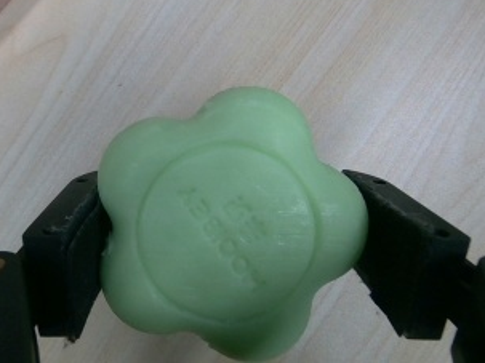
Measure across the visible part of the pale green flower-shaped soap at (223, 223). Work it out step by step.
Actual span ~ 5.8 cm
Edge pixels: (112, 223), (365, 223)
Span in the image = 365 - 112 = 253 px
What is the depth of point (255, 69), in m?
0.144
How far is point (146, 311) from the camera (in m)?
0.074
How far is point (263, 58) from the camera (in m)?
0.144
